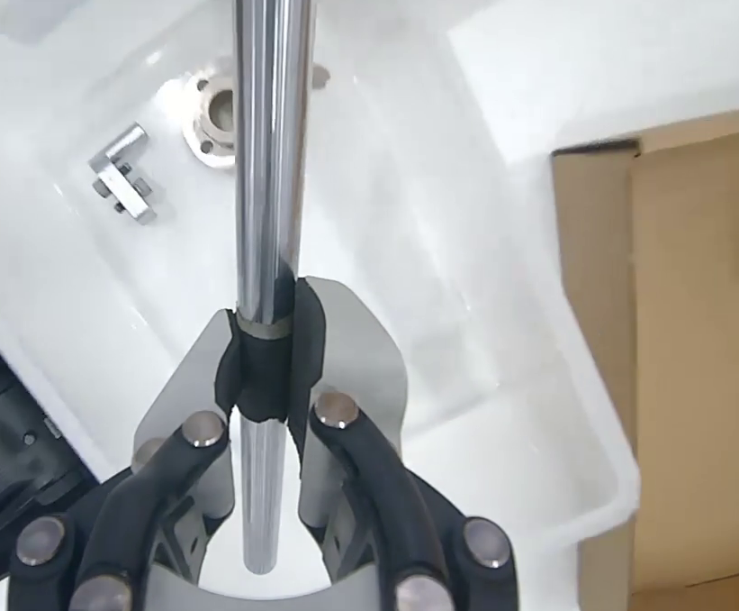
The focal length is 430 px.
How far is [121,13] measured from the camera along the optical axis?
0.197m

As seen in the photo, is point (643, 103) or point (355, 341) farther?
point (643, 103)

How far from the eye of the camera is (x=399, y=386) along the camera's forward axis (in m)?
0.098

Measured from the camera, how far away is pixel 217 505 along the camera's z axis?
0.085 meters

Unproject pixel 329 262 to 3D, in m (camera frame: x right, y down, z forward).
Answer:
(-0.024, -0.022, 0.252)

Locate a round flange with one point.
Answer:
(214,120)

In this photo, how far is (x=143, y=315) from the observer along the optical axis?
0.247 m

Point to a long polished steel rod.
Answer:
[270,86]

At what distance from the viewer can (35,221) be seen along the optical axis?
0.714 feet

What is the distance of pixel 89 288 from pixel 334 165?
0.164 metres

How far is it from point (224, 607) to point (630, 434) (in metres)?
0.205

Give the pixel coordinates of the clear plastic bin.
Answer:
(529, 402)

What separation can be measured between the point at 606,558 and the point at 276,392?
25.0 cm

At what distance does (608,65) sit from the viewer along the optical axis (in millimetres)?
236

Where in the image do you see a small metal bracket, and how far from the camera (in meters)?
(121,175), 0.211 meters

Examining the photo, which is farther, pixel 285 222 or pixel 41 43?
pixel 41 43

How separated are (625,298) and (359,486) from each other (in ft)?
0.544

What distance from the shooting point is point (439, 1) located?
218 mm

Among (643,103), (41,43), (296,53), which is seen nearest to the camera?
(296,53)

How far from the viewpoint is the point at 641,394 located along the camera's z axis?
0.300 metres

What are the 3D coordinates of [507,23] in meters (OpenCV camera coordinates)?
(0.071, -0.144, 0.228)
